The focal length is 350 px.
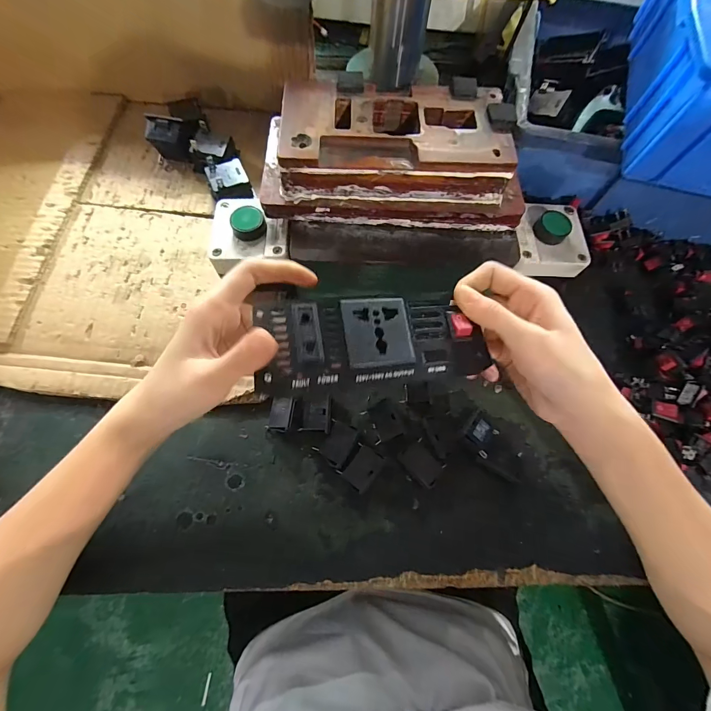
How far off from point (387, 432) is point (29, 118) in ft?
1.960

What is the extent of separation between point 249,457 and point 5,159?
501mm

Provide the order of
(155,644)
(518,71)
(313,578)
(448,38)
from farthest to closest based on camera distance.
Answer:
1. (155,644)
2. (448,38)
3. (518,71)
4. (313,578)

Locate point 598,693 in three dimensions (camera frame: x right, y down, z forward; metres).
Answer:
(0.562, 0.782, 0.812)

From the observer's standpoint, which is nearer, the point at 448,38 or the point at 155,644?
the point at 448,38

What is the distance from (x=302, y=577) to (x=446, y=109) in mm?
380

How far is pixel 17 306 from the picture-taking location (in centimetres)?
31.6

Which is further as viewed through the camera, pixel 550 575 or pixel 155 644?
pixel 155 644

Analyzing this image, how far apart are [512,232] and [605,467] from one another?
0.644 feet

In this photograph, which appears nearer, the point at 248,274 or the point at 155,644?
the point at 248,274

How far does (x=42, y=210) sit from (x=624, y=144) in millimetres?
541

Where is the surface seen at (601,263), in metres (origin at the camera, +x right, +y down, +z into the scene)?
(0.258, -0.097, 0.368)

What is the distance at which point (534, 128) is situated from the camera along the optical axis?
0.304 m

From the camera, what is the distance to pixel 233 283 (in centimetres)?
20.5

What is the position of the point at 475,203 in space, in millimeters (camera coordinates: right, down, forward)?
(99, -125, 290)

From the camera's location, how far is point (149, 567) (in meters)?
0.255

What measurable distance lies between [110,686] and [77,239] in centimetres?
97.9

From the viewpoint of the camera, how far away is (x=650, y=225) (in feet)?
1.198

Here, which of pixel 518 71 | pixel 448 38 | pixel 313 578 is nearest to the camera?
pixel 313 578

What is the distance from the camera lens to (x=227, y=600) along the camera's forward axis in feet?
1.452

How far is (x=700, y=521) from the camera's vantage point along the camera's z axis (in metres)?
0.218

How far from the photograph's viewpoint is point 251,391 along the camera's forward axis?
30.4 cm

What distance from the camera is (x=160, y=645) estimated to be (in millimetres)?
806
